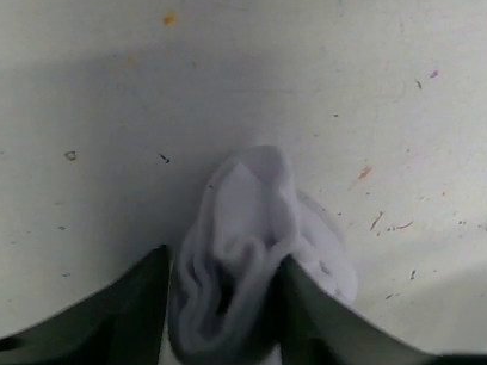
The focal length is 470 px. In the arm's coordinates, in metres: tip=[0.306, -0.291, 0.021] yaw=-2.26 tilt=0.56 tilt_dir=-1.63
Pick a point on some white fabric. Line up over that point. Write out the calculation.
White fabric: pixel (257, 221)
Spot straight below the gripper: (222, 261)
Gap right in the picture ≈ 0.012 m
Gap up in the picture ≈ 0.012 m
Picture right, in the arm's axes = (cos(yaw), sin(yaw)) = (cos(-2.26), sin(-2.26)) = (-0.636, -0.772)
Picture up, in the arm's axes = (-sin(yaw), cos(yaw)) = (0.772, -0.636)
Move = gap right * picture right + gap up * picture up = 0.012 * (-0.636, -0.772) + 0.012 * (0.772, -0.636) = (0.002, -0.017) m
New position = tip + move = (0.306, -0.291) + (0.002, -0.017) = (0.308, -0.308) m
Length of the move = sqrt(0.002^2 + (-0.017)^2) = 0.017 m
Lined up to begin with (within 0.02 m)? 0.017 < 0.02, so yes
